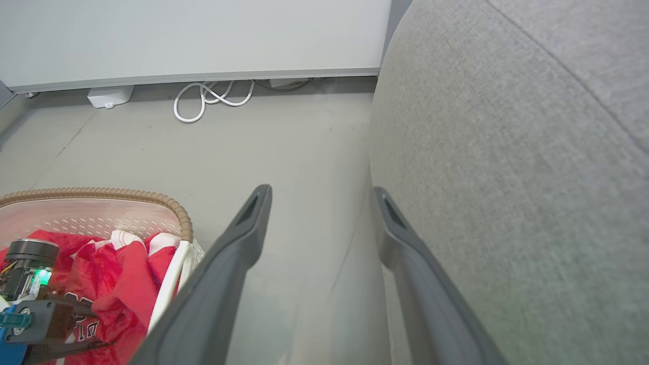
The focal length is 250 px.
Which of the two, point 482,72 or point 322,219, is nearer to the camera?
point 482,72

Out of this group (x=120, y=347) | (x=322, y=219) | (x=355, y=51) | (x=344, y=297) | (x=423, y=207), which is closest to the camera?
(x=423, y=207)

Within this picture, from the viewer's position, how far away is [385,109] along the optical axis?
0.914 feet

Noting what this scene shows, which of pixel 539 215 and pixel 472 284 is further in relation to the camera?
pixel 472 284

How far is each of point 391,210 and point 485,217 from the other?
54 millimetres

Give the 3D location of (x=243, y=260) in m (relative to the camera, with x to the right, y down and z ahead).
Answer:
(-0.025, 0.025, 0.079)

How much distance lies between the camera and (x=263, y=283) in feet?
1.234

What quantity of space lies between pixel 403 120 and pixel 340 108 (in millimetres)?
431

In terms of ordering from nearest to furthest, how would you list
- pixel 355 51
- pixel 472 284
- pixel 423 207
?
1. pixel 472 284
2. pixel 423 207
3. pixel 355 51

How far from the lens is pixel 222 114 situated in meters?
0.614

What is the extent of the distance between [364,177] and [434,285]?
440 millimetres

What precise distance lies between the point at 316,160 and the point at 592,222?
463 millimetres

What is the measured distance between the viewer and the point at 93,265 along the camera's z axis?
29.2cm

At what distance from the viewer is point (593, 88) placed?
0.294 feet

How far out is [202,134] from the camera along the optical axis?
0.572 meters

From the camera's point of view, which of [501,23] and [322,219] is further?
[322,219]

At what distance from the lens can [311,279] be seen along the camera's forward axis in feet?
1.245

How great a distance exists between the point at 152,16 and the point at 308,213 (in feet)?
1.630

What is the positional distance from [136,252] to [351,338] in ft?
0.926

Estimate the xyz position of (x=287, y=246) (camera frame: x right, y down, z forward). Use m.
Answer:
(-0.057, 0.110, 0.411)

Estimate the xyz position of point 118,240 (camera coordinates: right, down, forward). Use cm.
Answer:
(-27.0, 8.0, 32.2)

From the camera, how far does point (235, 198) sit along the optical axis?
46.7cm

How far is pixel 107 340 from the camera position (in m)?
0.267
